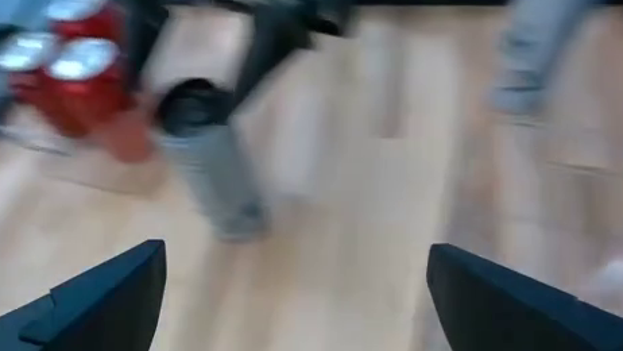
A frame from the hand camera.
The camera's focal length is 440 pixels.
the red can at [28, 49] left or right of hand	left
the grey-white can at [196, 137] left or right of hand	left
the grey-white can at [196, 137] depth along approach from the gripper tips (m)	0.180
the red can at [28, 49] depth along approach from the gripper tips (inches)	13.2
